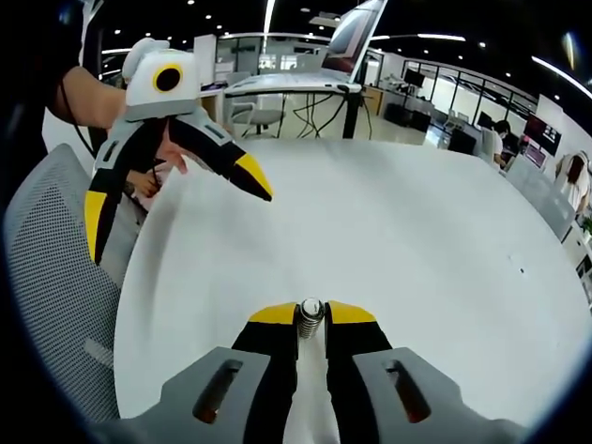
(1) Let me know the depth of the surface at (287,243).
Solution: 218 mm
(2) I want to know how far the surface at (454,163) is from the surface at (203,255).
Solution: 701 mm
(3) Depth check: is the surface at (454,163) in front of the surface at (386,272) from the camera's point of view?
Solution: nope
(4) Find the depth of the surface at (270,268).
Solution: 193 mm
(5) Estimate how far from the lens the surface at (203,255) is.
Solution: 198 mm
(6) The surface at (356,243) is how far from the camera?
Solution: 222 mm
(7) Does the surface at (293,51) sit beyond the 2000 mm mark from the camera?
Solution: yep
